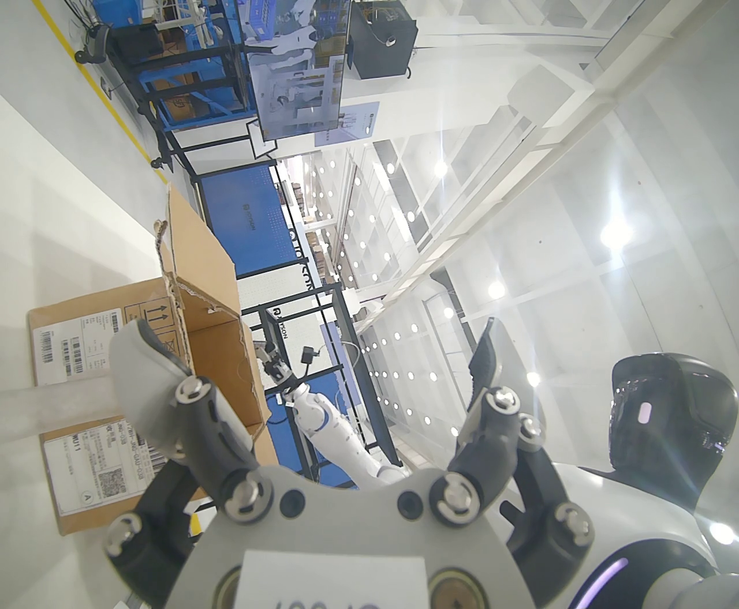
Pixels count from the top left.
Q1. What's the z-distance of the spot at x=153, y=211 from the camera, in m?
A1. 2.24 m.

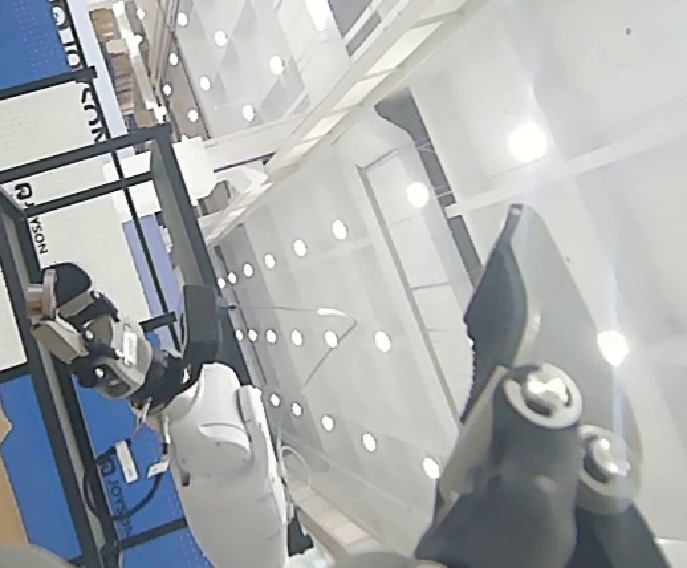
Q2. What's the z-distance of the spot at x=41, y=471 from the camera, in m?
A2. 2.87 m.

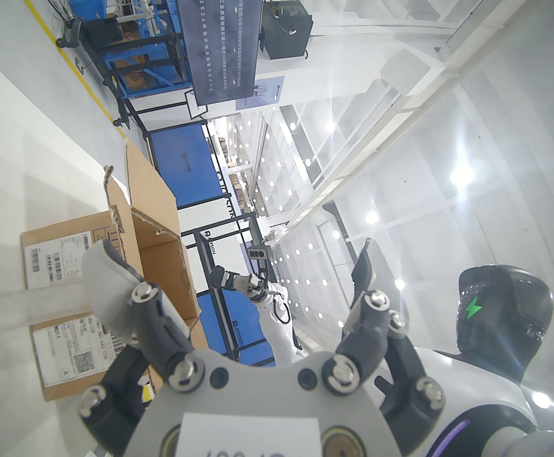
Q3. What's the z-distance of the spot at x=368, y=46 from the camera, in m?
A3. 3.34 m.

